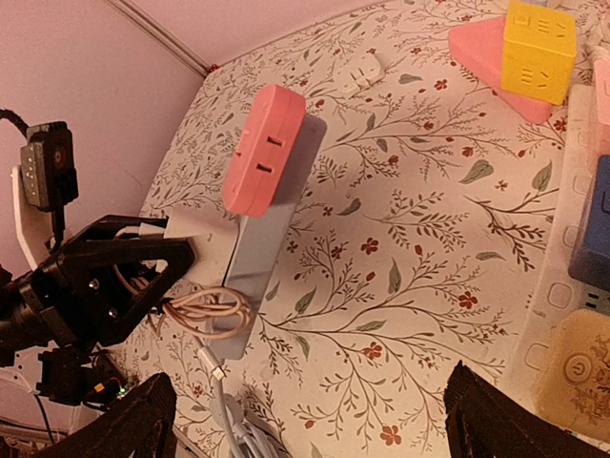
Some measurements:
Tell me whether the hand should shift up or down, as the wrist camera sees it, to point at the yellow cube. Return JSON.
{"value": "up"}

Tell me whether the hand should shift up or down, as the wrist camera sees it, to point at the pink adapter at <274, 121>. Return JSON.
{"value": "up"}

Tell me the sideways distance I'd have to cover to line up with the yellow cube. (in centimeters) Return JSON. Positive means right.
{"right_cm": 17.0}

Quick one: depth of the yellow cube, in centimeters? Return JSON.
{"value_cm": 17.3}

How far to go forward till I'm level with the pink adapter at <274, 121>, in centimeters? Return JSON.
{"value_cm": 8.3}

